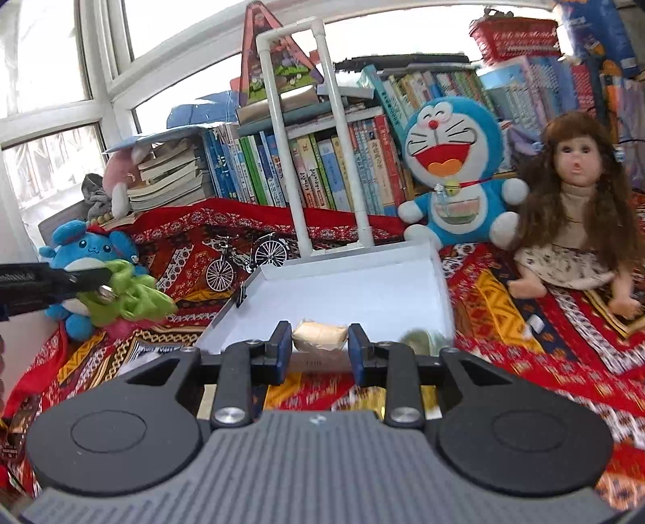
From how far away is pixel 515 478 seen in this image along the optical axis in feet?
0.102

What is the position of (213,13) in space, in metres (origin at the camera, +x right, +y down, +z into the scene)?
(-0.296, -0.684, 0.595)

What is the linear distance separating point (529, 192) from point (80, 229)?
801 millimetres

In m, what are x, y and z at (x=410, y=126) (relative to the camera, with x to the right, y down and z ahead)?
(0.146, -0.206, 0.428)

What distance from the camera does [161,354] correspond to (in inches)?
15.73

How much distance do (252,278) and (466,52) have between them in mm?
708

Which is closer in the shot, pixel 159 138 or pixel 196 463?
pixel 196 463

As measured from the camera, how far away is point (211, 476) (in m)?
0.038

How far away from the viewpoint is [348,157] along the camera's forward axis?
1.602 feet

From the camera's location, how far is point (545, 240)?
0.983 ft

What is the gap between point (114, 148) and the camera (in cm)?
49.0

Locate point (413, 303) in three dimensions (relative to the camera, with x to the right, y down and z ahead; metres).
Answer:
(0.120, 0.059, 0.364)

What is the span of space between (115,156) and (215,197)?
27.4 cm

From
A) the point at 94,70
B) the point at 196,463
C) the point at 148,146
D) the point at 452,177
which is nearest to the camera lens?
the point at 196,463

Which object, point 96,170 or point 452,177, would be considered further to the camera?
point 96,170

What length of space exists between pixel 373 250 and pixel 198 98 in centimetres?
61.4

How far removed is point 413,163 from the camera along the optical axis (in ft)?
1.459

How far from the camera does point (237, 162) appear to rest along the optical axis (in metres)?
0.537

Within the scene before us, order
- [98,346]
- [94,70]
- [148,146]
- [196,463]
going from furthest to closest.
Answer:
[94,70]
[148,146]
[98,346]
[196,463]

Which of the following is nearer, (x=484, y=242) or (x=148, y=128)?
(x=484, y=242)

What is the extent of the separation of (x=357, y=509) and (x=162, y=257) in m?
0.659

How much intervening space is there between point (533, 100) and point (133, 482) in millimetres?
682

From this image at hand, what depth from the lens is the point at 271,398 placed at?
0.933ft
